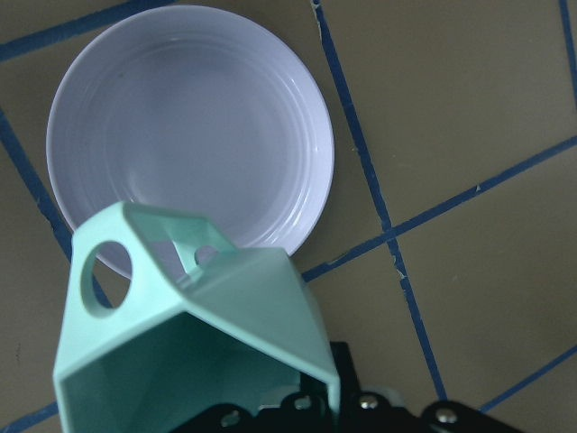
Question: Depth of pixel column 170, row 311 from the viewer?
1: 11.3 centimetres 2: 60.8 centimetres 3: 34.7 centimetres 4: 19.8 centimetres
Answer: 1

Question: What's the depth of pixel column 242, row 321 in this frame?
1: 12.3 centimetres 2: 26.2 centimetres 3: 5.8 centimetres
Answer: 1

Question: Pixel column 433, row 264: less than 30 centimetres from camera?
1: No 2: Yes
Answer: 1

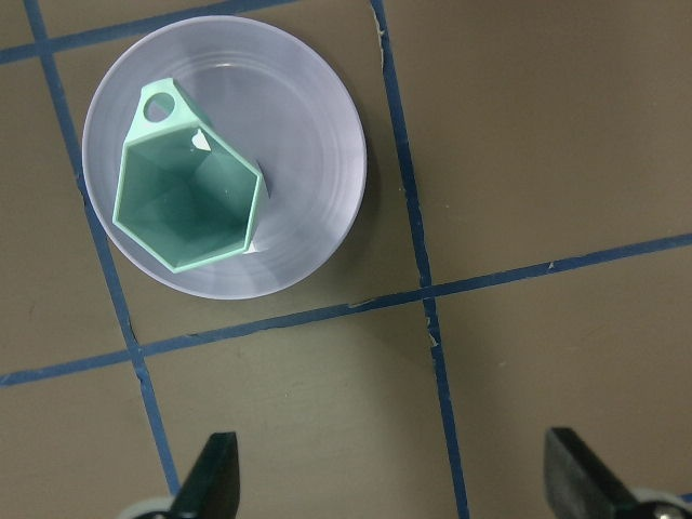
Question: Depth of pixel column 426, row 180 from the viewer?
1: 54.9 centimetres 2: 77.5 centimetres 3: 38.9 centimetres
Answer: 3

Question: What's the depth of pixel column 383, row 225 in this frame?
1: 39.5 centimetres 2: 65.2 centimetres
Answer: 1

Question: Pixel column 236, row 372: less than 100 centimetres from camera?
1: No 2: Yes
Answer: 2

